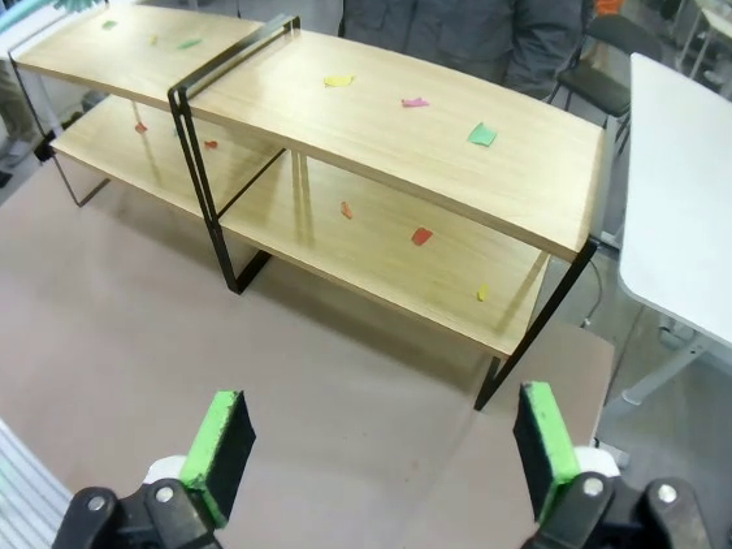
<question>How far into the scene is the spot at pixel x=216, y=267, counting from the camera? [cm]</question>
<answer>73.5</answer>
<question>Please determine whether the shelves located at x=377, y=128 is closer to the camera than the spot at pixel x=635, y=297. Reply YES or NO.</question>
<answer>YES</answer>
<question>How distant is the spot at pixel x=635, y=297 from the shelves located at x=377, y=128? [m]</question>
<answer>0.601</answer>
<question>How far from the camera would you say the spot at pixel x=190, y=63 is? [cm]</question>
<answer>48.6</answer>
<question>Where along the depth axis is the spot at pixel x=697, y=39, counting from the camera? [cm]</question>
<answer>279.2</answer>
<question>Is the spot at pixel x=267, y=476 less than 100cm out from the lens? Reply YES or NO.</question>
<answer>YES</answer>
